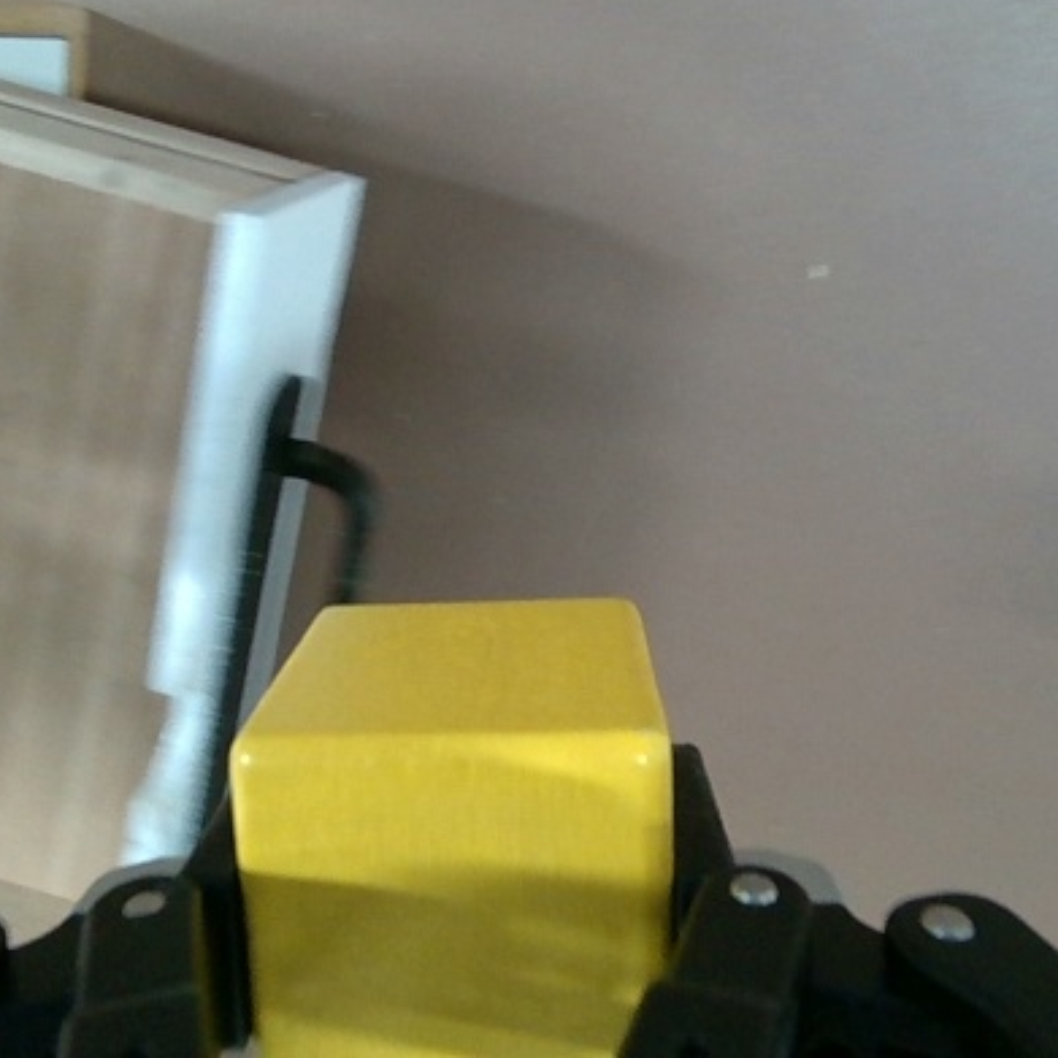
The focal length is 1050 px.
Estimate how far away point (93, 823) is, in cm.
42.1
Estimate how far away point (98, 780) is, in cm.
41.0
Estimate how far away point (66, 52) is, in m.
0.417
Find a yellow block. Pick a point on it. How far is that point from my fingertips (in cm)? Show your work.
Where the fingertips would meet: pixel (476, 794), depth ≈ 16.4 cm
Yellow block: pixel (450, 772), depth ≈ 11.5 cm
Forward = object depth - fingertip depth = 11.5 - 16.4 = -4.9 cm
Right of the fingertips ≈ 0.0 cm
Down from the fingertips ≈ -2.0 cm
Total distance = sqrt(forward^2 + right^2 + down^2) = sqrt((-4.9)^2 + 0.0^2 + (-2.0)^2) = 5.3 cm
